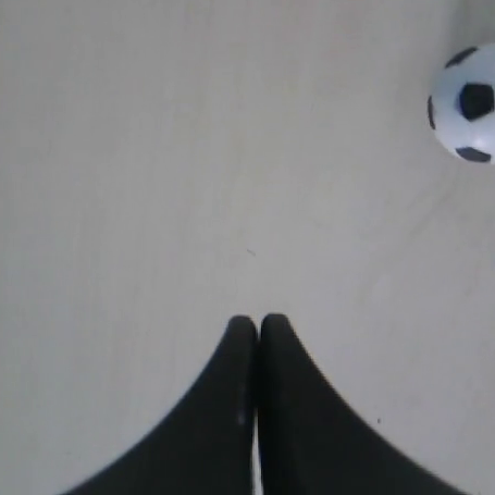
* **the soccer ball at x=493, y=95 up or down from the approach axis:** up
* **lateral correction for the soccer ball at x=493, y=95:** right
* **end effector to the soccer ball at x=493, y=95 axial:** 44 mm
